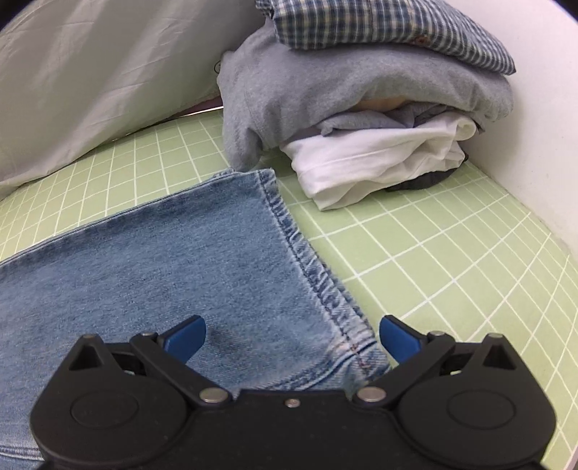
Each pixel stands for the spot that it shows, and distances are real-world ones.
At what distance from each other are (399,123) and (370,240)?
0.121 m

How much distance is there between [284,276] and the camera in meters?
0.185

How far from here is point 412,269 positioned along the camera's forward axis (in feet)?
0.682

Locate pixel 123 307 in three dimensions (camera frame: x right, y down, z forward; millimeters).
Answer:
(-122, 40, 162)

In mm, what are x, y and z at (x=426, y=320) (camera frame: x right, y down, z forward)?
(97, 50, 177)

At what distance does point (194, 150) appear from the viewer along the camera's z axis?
32.0cm

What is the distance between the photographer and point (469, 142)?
0.345 meters

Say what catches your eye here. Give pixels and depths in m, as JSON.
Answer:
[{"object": "jeans", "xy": [162, 271], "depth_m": 0.183}, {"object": "stitched hem", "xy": [307, 260], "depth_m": 0.186}, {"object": "grey garment", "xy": [325, 83], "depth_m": 0.191}, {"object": "checked shirt", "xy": [397, 32], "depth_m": 0.157}]

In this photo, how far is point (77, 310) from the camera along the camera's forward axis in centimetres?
15.3

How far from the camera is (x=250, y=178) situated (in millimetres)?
223

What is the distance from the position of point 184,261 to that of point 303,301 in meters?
0.095

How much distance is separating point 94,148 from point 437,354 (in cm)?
51.7

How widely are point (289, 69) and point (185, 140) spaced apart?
0.212 meters

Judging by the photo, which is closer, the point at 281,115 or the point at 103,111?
the point at 281,115

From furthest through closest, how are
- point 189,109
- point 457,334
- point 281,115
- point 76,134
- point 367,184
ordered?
point 189,109
point 76,134
point 367,184
point 281,115
point 457,334

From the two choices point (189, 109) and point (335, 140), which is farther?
point (189, 109)

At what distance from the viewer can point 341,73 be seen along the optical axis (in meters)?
0.184

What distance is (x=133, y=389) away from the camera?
51mm
